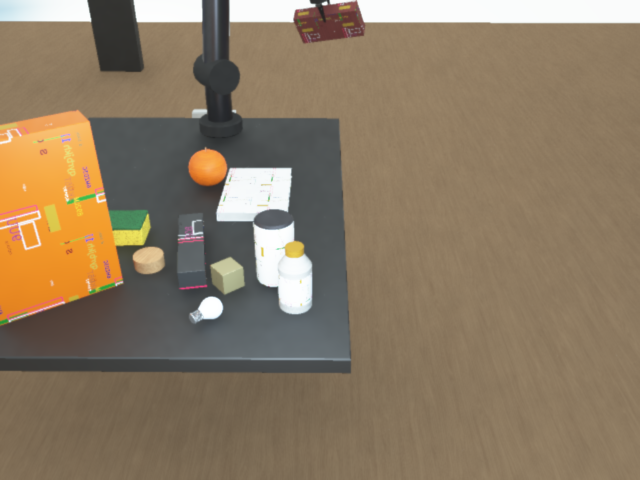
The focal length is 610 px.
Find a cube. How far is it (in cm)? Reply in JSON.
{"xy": [227, 275], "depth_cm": 101.9}
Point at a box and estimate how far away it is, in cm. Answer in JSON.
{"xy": [334, 24], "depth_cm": 167.0}
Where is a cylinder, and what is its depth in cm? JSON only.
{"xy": [148, 260], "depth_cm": 108.1}
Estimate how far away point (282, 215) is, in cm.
101.6
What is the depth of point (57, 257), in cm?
96.9
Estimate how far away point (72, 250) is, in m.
0.979
